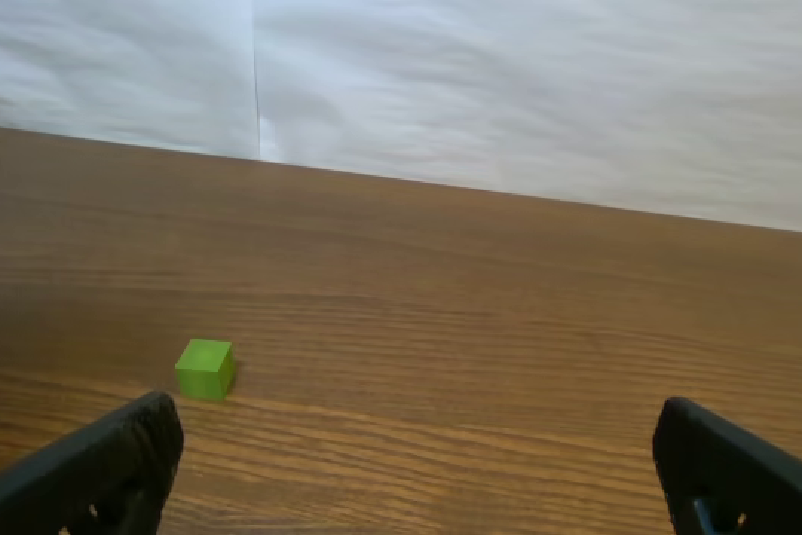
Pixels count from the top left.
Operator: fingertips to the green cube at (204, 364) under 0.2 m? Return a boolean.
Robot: false
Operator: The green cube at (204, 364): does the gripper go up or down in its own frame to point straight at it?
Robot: down
